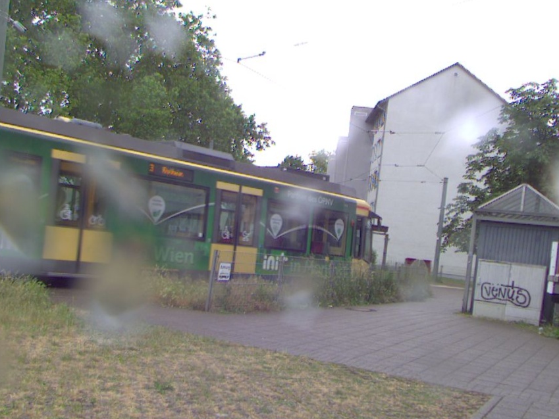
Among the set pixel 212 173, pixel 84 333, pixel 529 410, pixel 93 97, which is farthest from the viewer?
pixel 93 97

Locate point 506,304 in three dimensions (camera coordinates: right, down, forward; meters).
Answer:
(5.47, 2.23, 15.76)

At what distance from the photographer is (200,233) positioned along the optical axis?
15411 millimetres

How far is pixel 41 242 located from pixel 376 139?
5046 cm

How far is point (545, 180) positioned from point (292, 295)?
2910cm

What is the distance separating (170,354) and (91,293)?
19.6ft

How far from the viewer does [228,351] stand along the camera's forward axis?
7980 millimetres

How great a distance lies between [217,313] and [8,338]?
4969 millimetres

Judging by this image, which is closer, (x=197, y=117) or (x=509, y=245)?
(x=509, y=245)

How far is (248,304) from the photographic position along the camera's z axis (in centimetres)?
1278

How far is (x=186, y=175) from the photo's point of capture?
15045mm

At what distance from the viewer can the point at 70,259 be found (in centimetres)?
1304

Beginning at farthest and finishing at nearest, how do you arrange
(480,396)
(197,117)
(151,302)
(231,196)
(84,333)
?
(197,117) > (231,196) > (151,302) > (84,333) > (480,396)

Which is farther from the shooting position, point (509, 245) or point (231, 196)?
point (231, 196)

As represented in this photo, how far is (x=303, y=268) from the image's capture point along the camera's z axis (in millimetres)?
17833

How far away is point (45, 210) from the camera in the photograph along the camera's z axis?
12.6 m

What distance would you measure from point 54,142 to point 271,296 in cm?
532

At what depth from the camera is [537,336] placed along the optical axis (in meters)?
12.8

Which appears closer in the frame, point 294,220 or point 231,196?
point 231,196

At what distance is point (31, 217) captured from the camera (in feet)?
40.8

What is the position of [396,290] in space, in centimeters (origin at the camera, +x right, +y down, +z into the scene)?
(358, 242, 1998)

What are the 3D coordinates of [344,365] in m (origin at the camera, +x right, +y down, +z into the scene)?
(0.79, 1.84, 7.88)

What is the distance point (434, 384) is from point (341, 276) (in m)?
9.36
